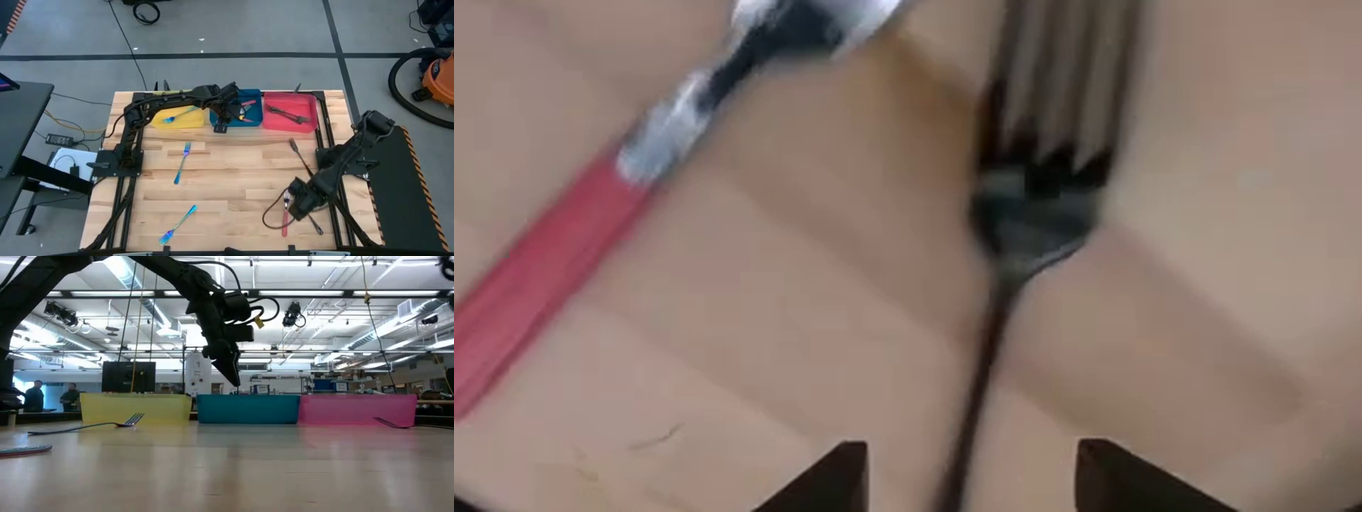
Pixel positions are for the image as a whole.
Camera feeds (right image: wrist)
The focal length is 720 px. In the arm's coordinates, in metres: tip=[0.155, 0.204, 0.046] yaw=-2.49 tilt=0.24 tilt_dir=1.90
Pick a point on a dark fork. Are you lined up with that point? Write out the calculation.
Dark fork: at (1001, 272)
Spot straight below the gripper: (982, 292)
Gap right in the picture: about 0.003 m
Gap up in the picture: about 0.006 m
Picture right, in the arm's axes = (cos(yaw), sin(yaw)) = (cos(-2.49), sin(-2.49)) = (-0.795, -0.606)
Picture up, in the arm's axes = (-sin(yaw), cos(yaw)) = (0.606, -0.795)
Move = gap right * picture right + gap up * picture up = 0.003 * (-0.795, -0.606) + 0.006 * (0.606, -0.795) = (0.001, -0.007) m
Target = tip + move = (0.155, 0.204) + (0.001, -0.007) = (0.156, 0.197) m
Length of the move = sqrt(0.001^2 + (-0.007)^2) = 0.007 m
Lined up (within 0.02 m)? 0.007 < 0.02, so yes
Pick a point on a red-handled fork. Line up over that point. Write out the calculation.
Red-handled fork: at (619, 204)
Spot straight below the gripper: (982, 292)
Gap right in the picture: about -0.074 m
Gap up in the picture: about 0.018 m
Picture right, in the arm's axes = (cos(yaw), sin(yaw)) = (cos(-2.49), sin(-2.49)) = (-0.795, -0.606)
Picture up, in the arm's axes = (-sin(yaw), cos(yaw)) = (0.606, -0.795)
Move = gap right * picture right + gap up * picture up = -0.074 * (-0.795, -0.606) + 0.018 * (0.606, -0.795) = (0.070, 0.031) m
Target = tip + move = (0.155, 0.204) + (0.070, 0.031) = (0.225, 0.235) m
Length of the move = sqrt(0.070^2 + 0.031^2) = 0.077 m
Lined up already (within 0.02 m)? 0.077 >= 0.02, so no
